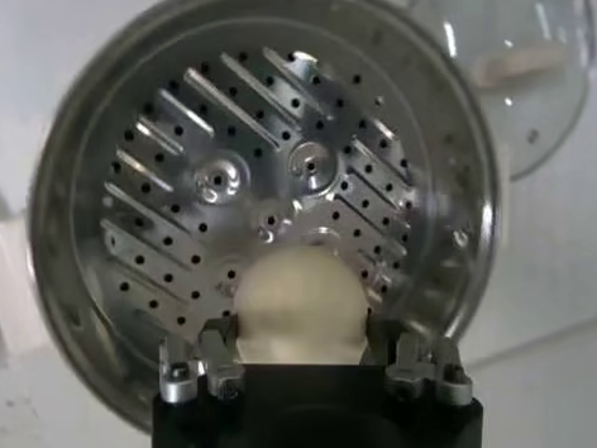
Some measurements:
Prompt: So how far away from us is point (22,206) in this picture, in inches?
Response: 15.2 inches

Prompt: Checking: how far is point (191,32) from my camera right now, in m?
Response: 0.257 meters

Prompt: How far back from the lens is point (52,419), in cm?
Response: 43.8 centimeters

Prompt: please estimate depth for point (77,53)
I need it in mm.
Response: 374 millimeters

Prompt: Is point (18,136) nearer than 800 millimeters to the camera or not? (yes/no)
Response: Yes

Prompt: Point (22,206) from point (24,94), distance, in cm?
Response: 10.5 centimeters

